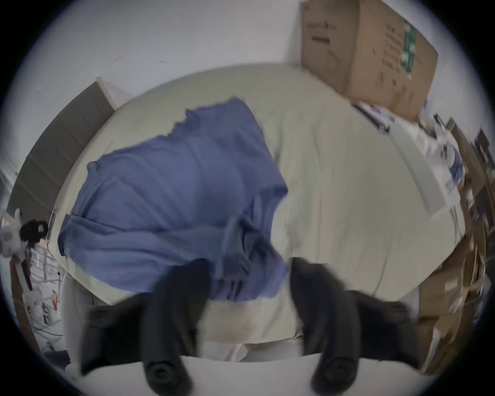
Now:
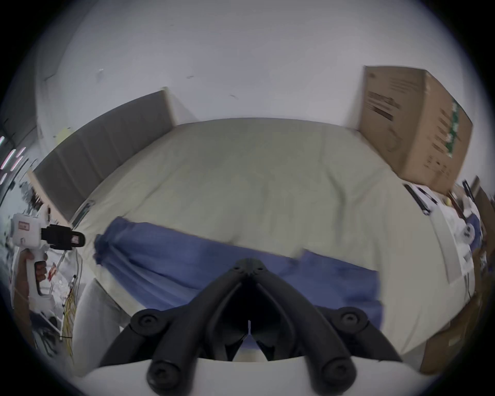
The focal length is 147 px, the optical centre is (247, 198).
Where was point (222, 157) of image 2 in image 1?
[144, 121]
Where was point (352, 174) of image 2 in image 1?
[276, 98]
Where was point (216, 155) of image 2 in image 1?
[140, 121]
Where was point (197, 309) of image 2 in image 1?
on the gripper
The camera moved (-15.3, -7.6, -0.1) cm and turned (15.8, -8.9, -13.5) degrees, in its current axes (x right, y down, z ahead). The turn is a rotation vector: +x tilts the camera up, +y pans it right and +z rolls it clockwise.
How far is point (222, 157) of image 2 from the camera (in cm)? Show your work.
Match in image 1: (144, 121)
Lens distortion: too large to triangulate
Depth: about 53.8 cm
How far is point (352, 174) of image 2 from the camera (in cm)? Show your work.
Match in image 1: (276, 98)
Lens distortion: too large to triangulate
Depth: about 41.4 cm
